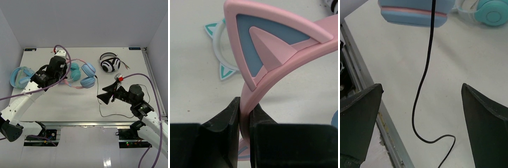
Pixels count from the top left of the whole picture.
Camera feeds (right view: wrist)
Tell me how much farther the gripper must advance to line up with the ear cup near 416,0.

~57 millimetres

